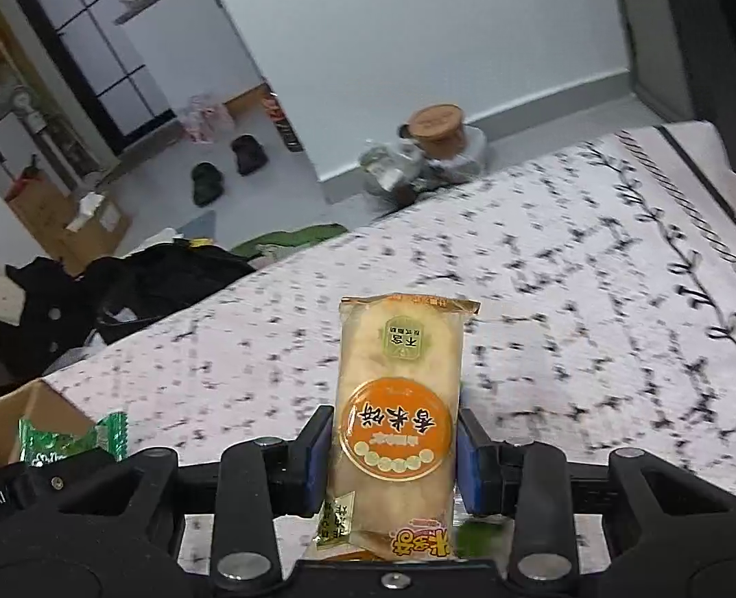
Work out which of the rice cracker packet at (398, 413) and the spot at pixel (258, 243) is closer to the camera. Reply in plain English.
The rice cracker packet at (398, 413) is in front.

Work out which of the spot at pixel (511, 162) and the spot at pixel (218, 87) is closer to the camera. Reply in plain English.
The spot at pixel (511, 162) is in front.

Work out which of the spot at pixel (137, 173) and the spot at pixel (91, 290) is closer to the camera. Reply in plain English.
The spot at pixel (91, 290) is in front.

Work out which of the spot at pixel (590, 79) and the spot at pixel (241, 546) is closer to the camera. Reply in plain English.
The spot at pixel (241, 546) is in front.

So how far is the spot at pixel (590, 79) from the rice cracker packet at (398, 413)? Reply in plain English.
Close to 139 centimeters.

